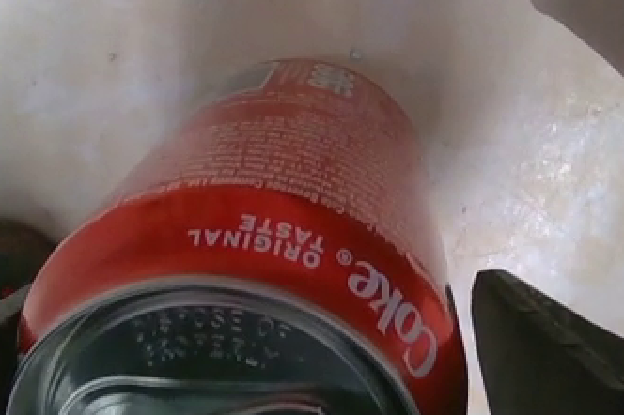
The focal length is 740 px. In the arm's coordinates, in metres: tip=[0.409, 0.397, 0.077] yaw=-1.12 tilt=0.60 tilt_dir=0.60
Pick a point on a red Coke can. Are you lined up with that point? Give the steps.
Red Coke can: at (247, 340)
Going straight down, the gripper lands at: (284, 275)
Offset right in the picture ≈ 0.002 m
Offset up in the picture ≈ 0.017 m (measured parallel to the ground, though from here the point appears below the landing spot)
Picture right, in the arm's axes = (cos(yaw), sin(yaw)) = (cos(-1.12), sin(-1.12)) = (0.436, -0.900)
Picture up, in the arm's axes = (-sin(yaw), cos(yaw)) = (0.900, 0.436)
Move = offset right × picture right + offset up × picture up = 0.002 × (0.436, -0.900) + 0.017 × (0.900, 0.436) = (0.016, 0.006) m
Goal = tip + move = (0.409, 0.397) + (0.016, 0.006) = (0.425, 0.403) m
Distance to move = √(0.016² + 0.006²) = 0.017 m
Lined up (within 0.02 m)? 0.017 < 0.02, so yes
